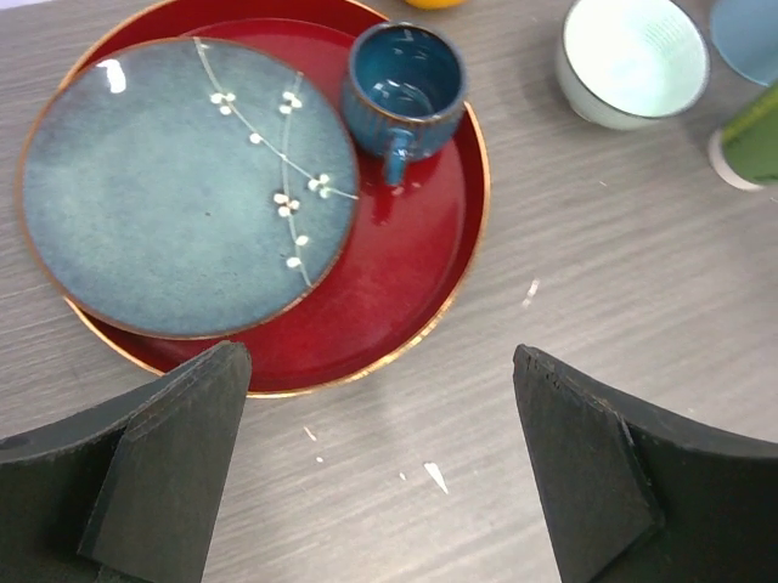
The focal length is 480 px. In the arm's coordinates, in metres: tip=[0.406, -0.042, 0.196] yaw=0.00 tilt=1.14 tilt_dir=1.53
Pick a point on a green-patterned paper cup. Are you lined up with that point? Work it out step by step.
Green-patterned paper cup: pixel (744, 146)
Where the gripper would land if lowered vertically: (356, 389)
Error right in the image ≈ 0.291 m
Error up in the image ≈ 0.181 m
Image right, in the arm's axes = (cos(yaw), sin(yaw)) = (cos(0.00), sin(0.00)) = (1.000, 0.000)
Image up, in the arm's axes = (-sin(yaw), cos(yaw)) = (0.000, 1.000)
Move = error right × image right + error up × image up = 0.291 × (1.000, 0.000) + 0.181 × (0.000, 1.000) = (0.291, 0.181) m
New position = tip + move = (0.406, -0.042) + (0.291, 0.181) = (0.697, 0.139) m
Length of the move = √(0.291² + 0.181²) = 0.343 m
Lined up (within 0.02 m)? 0.343 ≥ 0.02, so no
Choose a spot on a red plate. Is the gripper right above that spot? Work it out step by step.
Red plate: pixel (393, 282)
Where the gripper would land if lowered vertically: (356, 389)
Error right in the image ≈ 0.024 m
Error up in the image ≈ 0.074 m
Image right, in the arm's axes = (cos(yaw), sin(yaw)) = (cos(0.00), sin(0.00)) = (1.000, 0.000)
Image up, in the arm's axes = (-sin(yaw), cos(yaw)) = (0.000, 1.000)
Move = error right × image right + error up × image up = 0.024 × (1.000, 0.000) + 0.074 × (0.000, 1.000) = (0.024, 0.074) m
New position = tip + move = (0.406, -0.042) + (0.024, 0.074) = (0.430, 0.032) m
Length of the move = √(0.024² + 0.074²) = 0.078 m
Lined up (within 0.02 m)? 0.078 ≥ 0.02, so no
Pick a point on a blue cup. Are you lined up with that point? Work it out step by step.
Blue cup: pixel (406, 84)
Where the gripper would land if lowered vertically: (356, 389)
Error right in the image ≈ 0.032 m
Error up in the image ≈ 0.219 m
Image right, in the arm's axes = (cos(yaw), sin(yaw)) = (cos(0.00), sin(0.00)) = (1.000, 0.000)
Image up, in the arm's axes = (-sin(yaw), cos(yaw)) = (0.000, 1.000)
Move = error right × image right + error up × image up = 0.032 × (1.000, 0.000) + 0.219 × (0.000, 1.000) = (0.032, 0.219) m
New position = tip + move = (0.406, -0.042) + (0.032, 0.219) = (0.438, 0.177) m
Length of the move = √(0.032² + 0.219²) = 0.221 m
Lined up (within 0.02 m)? 0.221 ≥ 0.02, so no
